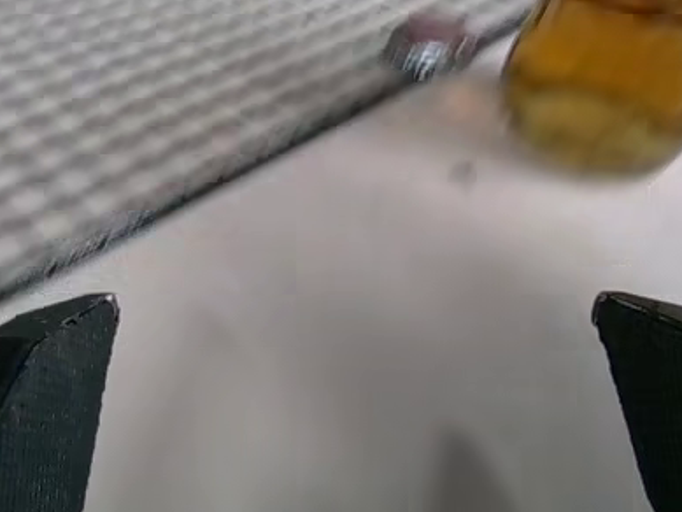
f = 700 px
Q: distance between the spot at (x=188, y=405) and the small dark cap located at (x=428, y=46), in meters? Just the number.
0.147
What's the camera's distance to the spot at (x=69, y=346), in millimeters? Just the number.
82
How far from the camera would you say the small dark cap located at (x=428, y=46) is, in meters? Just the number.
0.220
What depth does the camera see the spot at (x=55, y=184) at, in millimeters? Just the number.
158
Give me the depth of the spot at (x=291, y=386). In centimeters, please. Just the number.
12.3
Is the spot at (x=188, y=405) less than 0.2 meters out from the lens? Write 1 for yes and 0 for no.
1
